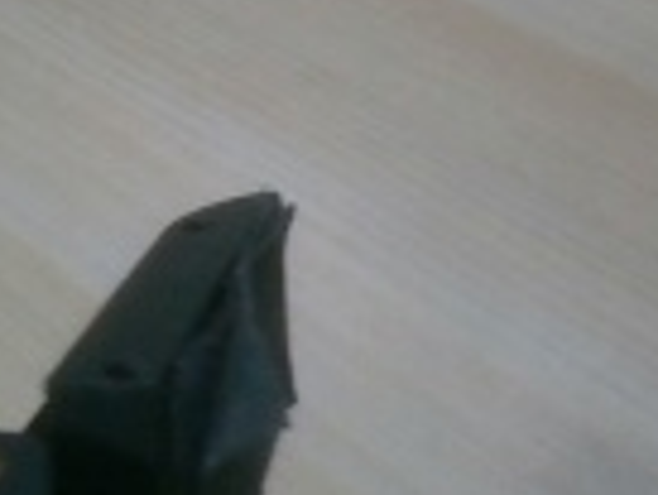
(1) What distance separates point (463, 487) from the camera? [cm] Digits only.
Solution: 14.2
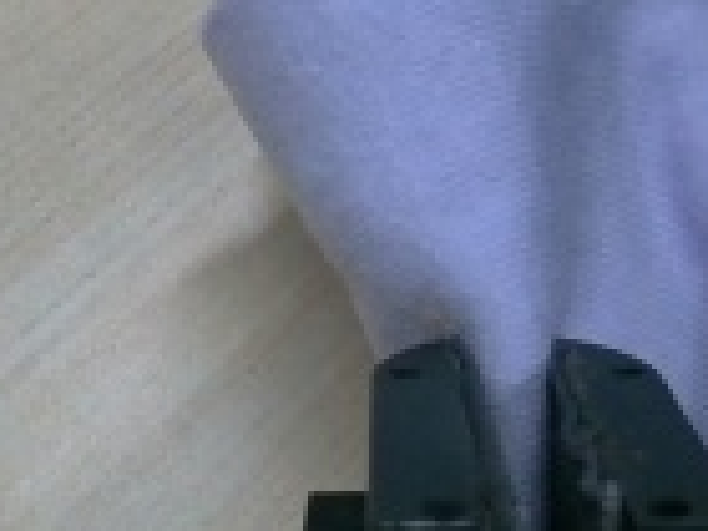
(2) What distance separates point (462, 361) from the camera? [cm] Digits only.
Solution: 9.6
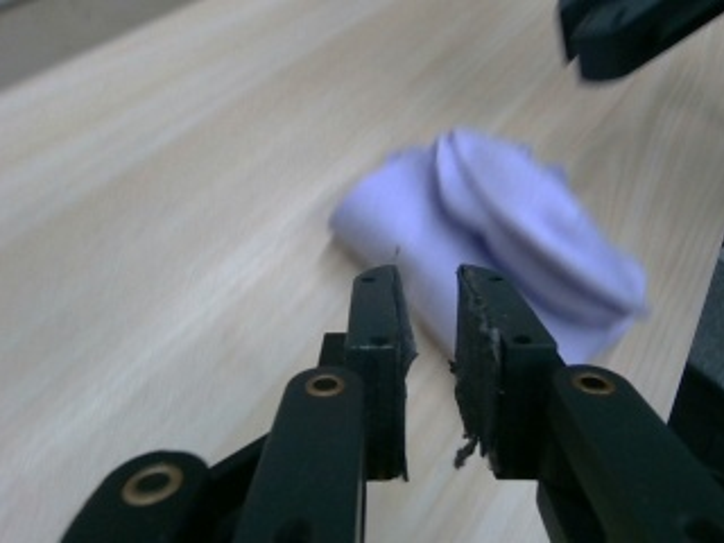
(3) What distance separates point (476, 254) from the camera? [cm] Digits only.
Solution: 14.3
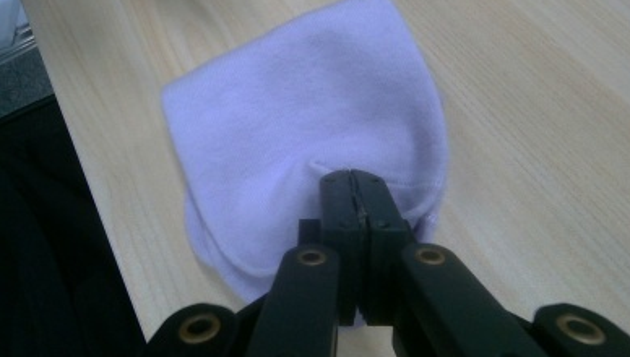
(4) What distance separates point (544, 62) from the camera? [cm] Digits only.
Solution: 14.0
